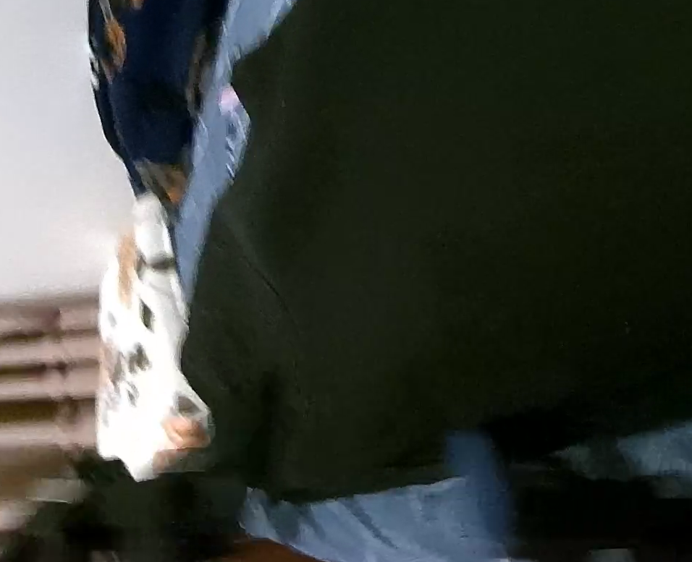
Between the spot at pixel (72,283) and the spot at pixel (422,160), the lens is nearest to the spot at pixel (422,160).
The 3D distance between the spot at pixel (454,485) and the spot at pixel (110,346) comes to 893 mm.
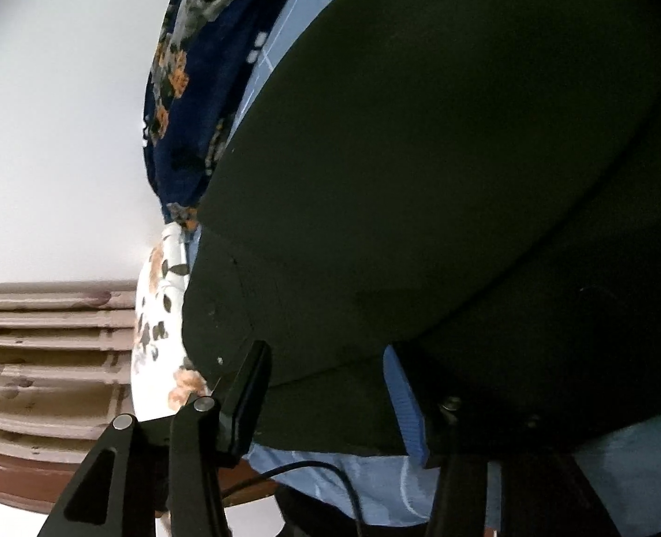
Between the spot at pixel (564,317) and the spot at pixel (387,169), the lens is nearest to the spot at pixel (564,317).
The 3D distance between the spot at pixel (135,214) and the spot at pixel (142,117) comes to 343 mm.
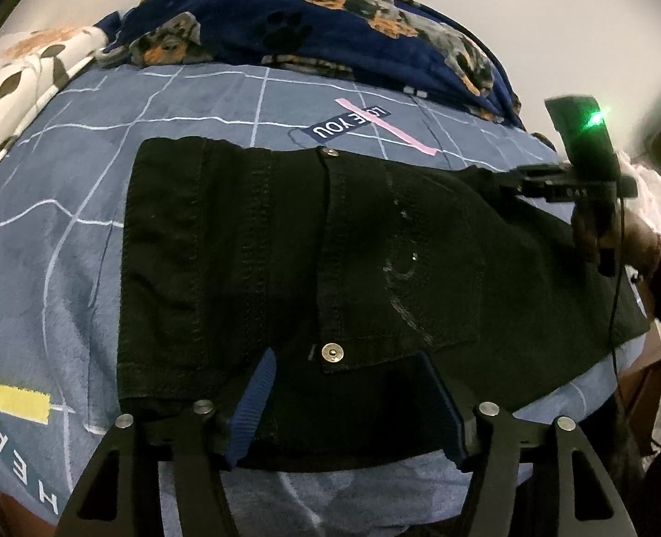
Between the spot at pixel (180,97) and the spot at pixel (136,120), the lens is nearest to the spot at pixel (136,120).
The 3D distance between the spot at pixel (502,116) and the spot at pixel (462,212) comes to 503 mm.
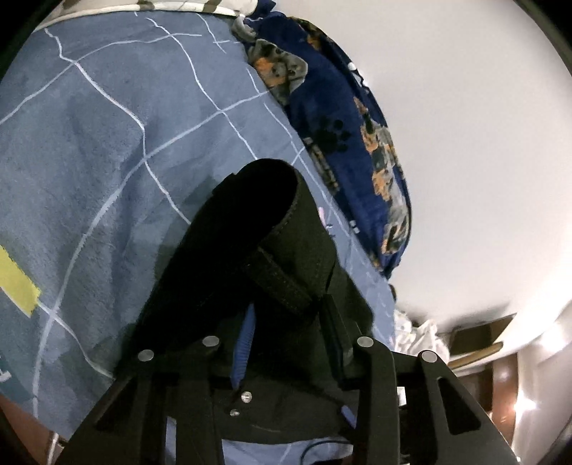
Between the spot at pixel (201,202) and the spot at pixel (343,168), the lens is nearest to the spot at pixel (201,202).
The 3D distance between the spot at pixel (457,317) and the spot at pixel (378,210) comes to 1359 mm.
